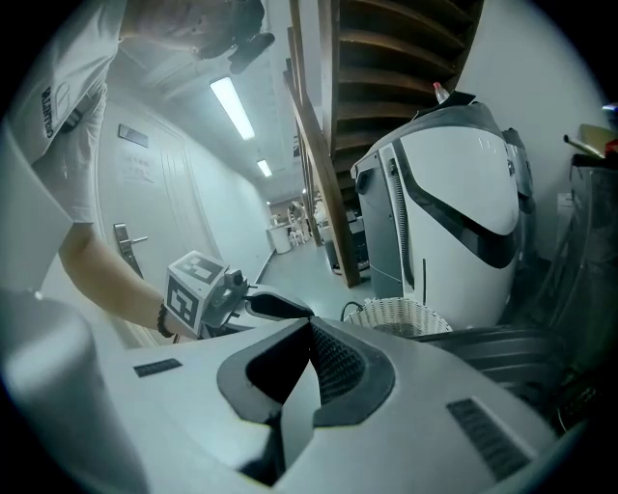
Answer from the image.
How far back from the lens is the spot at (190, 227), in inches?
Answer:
Approx. 40.7in.
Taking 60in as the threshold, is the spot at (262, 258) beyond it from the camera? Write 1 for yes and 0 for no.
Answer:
1
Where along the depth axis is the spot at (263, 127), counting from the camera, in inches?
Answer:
Approx. 77.6in.
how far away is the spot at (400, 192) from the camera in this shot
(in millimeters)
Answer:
Approx. 456mm.
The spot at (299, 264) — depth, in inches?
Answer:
Approx. 99.3in.
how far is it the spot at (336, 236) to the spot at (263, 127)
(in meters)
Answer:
Approx. 2.241m.
